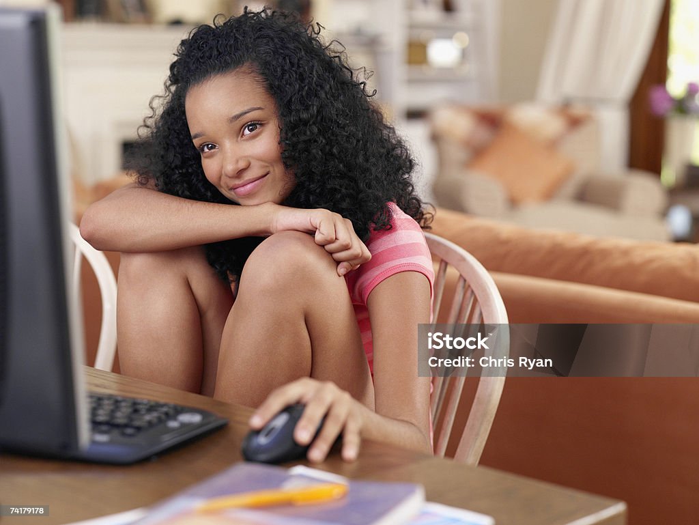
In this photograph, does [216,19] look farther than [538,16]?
No

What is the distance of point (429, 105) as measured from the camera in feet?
20.5

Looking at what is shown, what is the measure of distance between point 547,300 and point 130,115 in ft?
11.8

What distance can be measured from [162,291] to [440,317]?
0.61 metres

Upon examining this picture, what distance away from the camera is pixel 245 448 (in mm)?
681

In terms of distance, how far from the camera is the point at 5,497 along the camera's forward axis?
2.10 ft

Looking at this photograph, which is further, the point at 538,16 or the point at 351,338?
the point at 538,16

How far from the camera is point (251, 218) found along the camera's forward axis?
1111 millimetres

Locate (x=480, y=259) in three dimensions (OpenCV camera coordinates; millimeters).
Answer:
(249, -5, 1704)

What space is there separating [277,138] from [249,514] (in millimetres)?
717

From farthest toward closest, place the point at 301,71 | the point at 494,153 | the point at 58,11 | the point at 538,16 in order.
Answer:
the point at 538,16 > the point at 494,153 > the point at 301,71 > the point at 58,11

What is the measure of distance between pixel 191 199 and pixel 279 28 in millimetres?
286

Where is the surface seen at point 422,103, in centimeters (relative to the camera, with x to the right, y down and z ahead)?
(51, -111, 625)

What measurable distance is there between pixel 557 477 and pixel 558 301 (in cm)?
31

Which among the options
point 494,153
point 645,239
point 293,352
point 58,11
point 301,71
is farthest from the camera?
point 494,153

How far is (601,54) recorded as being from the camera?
18.5 ft

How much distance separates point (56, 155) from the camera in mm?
524

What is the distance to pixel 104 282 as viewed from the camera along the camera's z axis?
1364 millimetres

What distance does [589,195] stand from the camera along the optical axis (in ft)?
15.7

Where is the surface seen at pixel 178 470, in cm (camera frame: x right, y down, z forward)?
(-13, 16, 67)

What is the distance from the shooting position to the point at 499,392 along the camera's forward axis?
106 cm

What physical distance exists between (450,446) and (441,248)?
21.5 inches

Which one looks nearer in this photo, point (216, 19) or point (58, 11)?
point (58, 11)
